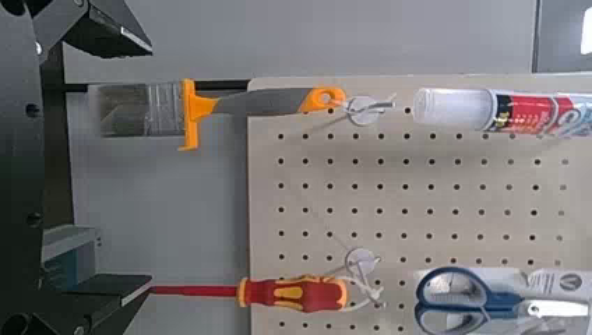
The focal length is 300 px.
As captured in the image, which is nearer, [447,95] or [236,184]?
[447,95]

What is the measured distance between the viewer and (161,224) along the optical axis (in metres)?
0.402

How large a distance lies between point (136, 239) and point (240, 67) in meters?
0.268

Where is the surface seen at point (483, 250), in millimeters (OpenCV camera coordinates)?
(216, 93, 349)

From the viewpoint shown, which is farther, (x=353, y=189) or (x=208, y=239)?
(x=208, y=239)

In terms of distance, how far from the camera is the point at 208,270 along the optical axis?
1.323 feet

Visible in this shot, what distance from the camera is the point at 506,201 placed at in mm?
343

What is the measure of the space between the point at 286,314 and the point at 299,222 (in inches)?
4.65

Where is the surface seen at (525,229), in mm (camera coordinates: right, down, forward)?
(261, 67, 344)

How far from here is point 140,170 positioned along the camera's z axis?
397 millimetres

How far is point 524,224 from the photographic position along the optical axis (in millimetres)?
344

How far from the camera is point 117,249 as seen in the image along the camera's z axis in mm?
410

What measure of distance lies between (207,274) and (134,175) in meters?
0.163

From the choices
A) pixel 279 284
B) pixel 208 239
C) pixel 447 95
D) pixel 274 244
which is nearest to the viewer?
pixel 447 95

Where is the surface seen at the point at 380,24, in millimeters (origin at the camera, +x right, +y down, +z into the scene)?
(99, -177, 362)

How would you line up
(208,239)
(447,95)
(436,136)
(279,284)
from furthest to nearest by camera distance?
(208,239)
(436,136)
(279,284)
(447,95)

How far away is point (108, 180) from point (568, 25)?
1.968 feet

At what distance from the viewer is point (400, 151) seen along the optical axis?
0.348 m

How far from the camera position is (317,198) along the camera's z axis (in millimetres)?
359

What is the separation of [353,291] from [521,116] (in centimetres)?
25.2

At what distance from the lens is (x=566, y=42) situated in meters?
0.354

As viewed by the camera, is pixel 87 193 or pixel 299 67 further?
pixel 87 193

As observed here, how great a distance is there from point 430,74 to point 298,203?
0.222m
